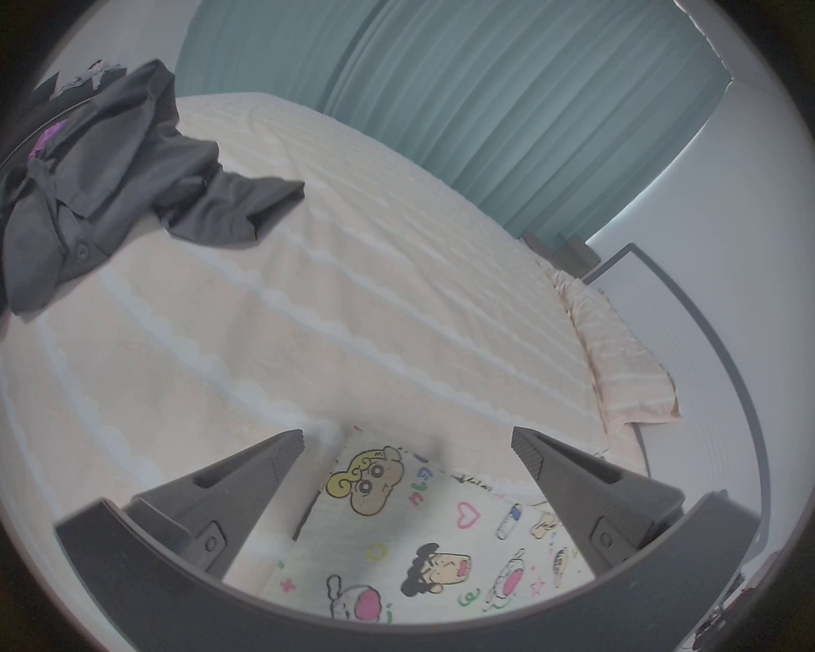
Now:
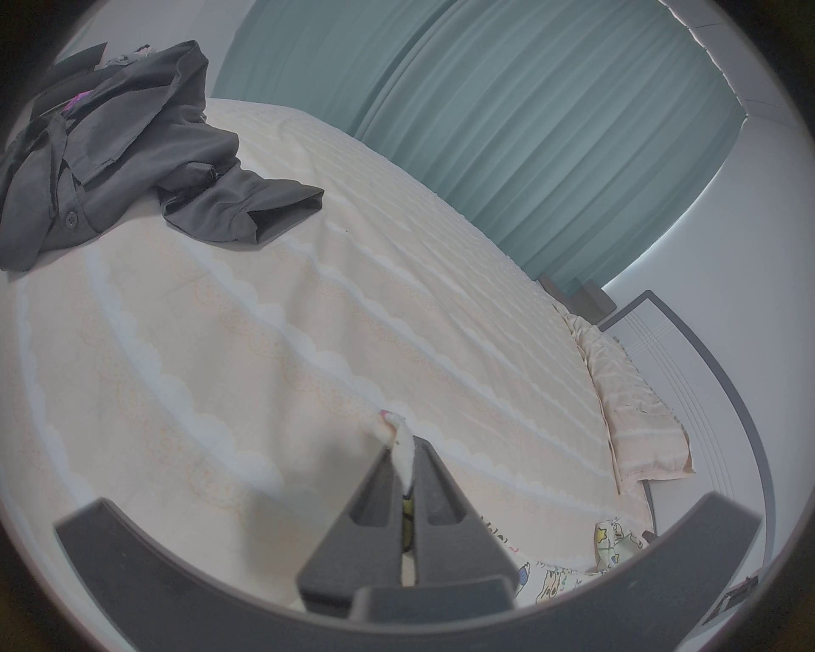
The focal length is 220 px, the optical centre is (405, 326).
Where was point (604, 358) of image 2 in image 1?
[587, 309]
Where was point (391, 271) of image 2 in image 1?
[374, 246]
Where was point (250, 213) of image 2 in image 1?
[247, 217]
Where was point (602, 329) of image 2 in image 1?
[587, 281]
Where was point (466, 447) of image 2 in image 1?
[450, 387]
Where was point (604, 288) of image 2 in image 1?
[587, 242]
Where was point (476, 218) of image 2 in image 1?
[456, 181]
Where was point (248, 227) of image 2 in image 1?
[246, 228]
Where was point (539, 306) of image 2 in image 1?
[521, 264]
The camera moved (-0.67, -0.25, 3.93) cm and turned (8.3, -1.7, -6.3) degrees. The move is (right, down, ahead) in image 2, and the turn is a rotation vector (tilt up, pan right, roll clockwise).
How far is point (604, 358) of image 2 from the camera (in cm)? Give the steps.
Same point in image 1: (587, 309)
Lens distortion: too large to triangulate
Depth by eye ≈ 57.2 cm
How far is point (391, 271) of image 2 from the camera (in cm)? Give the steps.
Same point in image 1: (374, 246)
Lens distortion: small
With the camera's turn undone = (374, 246) rotated by (-8.3, 1.7, 6.3) degrees = (389, 278)
Parallax in y = 278 − 271 = 7 px, too small to triangulate
Depth by eye ≈ 25.3 cm
